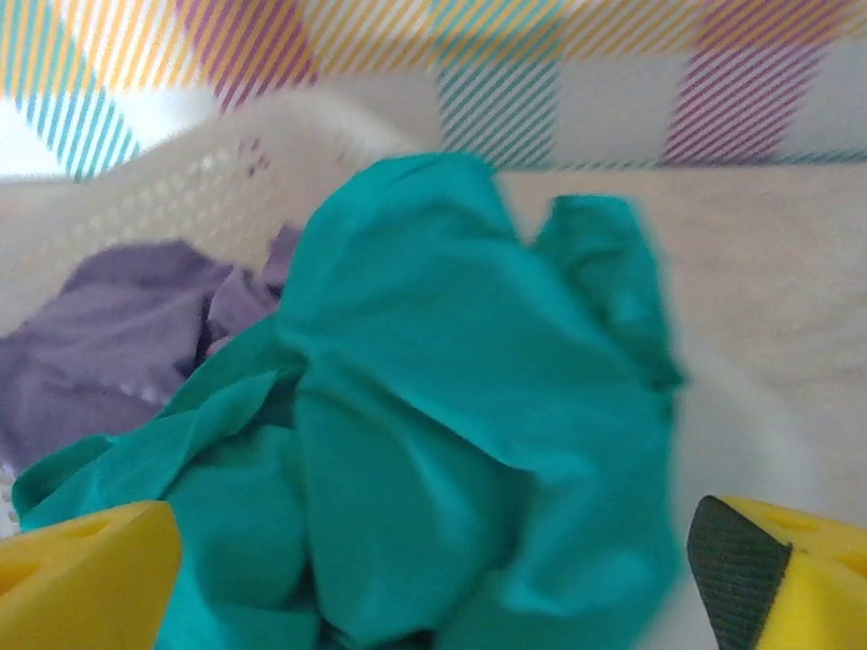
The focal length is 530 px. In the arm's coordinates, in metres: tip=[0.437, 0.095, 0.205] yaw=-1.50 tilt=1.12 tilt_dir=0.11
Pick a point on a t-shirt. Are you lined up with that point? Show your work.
T-shirt: at (449, 406)
Going straight down, the gripper lands at: (463, 621)
Gap right in the image ≈ -0.001 m
Gap up in the image ≈ 0.061 m
Image right, in the arm's axes = (cos(yaw), sin(yaw)) = (cos(-1.50), sin(-1.50)) = (0.071, -0.997)
Image up, in the arm's axes = (-sin(yaw), cos(yaw)) = (0.997, 0.071)
Move = gap right * image right + gap up * image up = -0.001 * (0.071, -0.997) + 0.061 * (0.997, 0.071) = (0.061, 0.005) m
Target = tip + move = (0.437, 0.095) + (0.061, 0.005) = (0.498, 0.100) m
Distance to move = sqrt(0.061^2 + 0.005^2) = 0.061 m
Lined up (within 0.02 m)? 0.061 >= 0.02, so no
